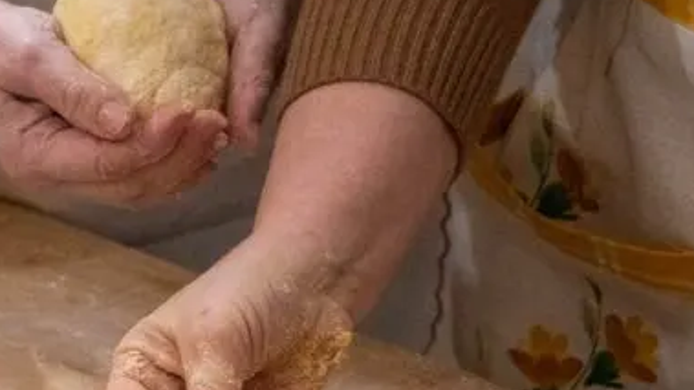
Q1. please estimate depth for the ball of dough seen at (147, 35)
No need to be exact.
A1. roughly 1.3 metres

